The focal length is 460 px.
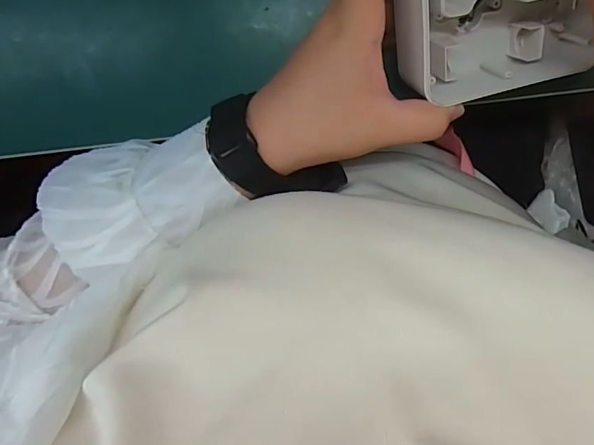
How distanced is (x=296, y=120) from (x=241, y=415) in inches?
5.38

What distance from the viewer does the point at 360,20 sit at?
216 millimetres

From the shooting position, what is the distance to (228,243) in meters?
0.23

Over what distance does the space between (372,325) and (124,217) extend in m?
0.16

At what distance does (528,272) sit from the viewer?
0.20 m

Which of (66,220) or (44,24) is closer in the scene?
(66,220)

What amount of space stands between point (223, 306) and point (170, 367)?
29 mm

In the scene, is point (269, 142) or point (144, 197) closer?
point (269, 142)

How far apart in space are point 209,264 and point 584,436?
0.16 m

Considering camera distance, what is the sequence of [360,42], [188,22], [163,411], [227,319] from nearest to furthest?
[163,411] → [227,319] → [360,42] → [188,22]

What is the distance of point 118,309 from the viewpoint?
0.23 meters

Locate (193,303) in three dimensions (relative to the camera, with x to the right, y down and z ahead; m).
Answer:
(-0.039, 0.031, 0.193)

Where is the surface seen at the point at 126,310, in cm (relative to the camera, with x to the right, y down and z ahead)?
(-7.9, 4.0, 23.9)

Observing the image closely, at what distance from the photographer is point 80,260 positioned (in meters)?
0.27

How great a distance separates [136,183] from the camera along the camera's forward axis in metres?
0.28

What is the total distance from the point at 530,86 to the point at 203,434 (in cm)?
25.4

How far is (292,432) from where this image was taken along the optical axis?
0.535 feet

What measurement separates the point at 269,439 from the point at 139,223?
6.00 inches

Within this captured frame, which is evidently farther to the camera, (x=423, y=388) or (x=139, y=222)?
(x=139, y=222)

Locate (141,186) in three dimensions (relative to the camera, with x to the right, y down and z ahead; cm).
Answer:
(-8.6, -2.2, 27.4)

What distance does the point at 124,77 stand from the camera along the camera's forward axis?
344mm

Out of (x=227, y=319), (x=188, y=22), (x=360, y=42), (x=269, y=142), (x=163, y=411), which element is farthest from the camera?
(x=188, y=22)

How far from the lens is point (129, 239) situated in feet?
0.89
